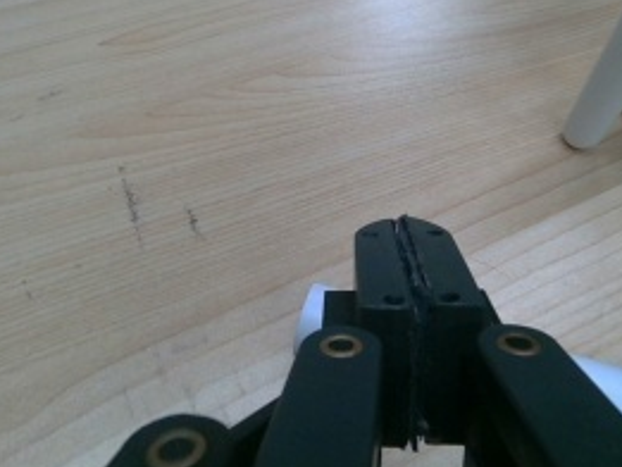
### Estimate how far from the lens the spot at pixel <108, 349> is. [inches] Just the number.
7.2

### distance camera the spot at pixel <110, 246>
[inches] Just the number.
8.0

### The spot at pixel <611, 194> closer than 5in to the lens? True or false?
False.

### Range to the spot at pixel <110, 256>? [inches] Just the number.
8.0

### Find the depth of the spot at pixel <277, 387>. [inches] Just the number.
6.9

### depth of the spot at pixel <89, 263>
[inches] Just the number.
7.9

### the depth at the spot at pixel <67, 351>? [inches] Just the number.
7.2

